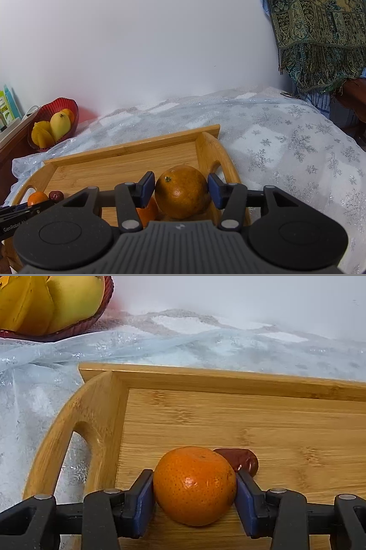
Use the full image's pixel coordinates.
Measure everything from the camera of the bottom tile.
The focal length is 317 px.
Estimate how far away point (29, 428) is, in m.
0.210
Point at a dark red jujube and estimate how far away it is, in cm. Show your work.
Position in the image: (241, 460)
Opposite edges: (214, 450), (258, 465)
Size in pixels = √((258 − 214)² + (465 − 450)²) = 46 px
Physical size ≈ 2.8 cm
Depth = focal length × physical size ÷ size in pixels = 317 × 2.8 ÷ 46 = 19.3 cm
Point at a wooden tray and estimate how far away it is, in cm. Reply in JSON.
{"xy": [283, 392], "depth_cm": 27.4}
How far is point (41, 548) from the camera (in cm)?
6.6
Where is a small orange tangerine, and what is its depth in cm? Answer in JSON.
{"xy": [195, 484], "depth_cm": 12.9}
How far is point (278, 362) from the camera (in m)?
0.373
